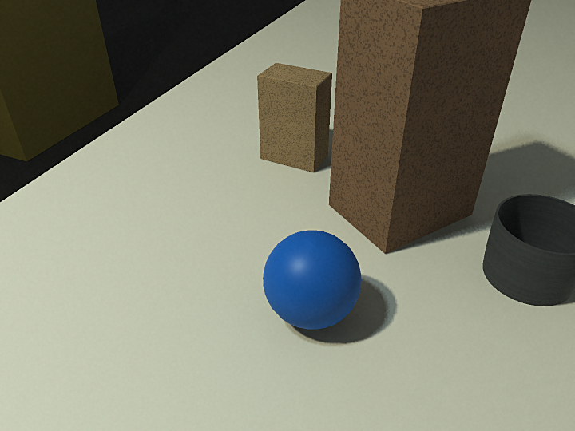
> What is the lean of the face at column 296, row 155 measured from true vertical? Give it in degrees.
0
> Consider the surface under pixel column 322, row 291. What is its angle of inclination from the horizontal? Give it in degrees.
61
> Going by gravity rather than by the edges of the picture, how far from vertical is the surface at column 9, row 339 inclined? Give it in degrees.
90
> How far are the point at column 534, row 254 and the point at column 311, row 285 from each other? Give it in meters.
0.16
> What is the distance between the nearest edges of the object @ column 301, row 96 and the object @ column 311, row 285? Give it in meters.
0.15
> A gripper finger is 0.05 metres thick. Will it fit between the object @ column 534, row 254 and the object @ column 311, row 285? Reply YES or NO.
YES.
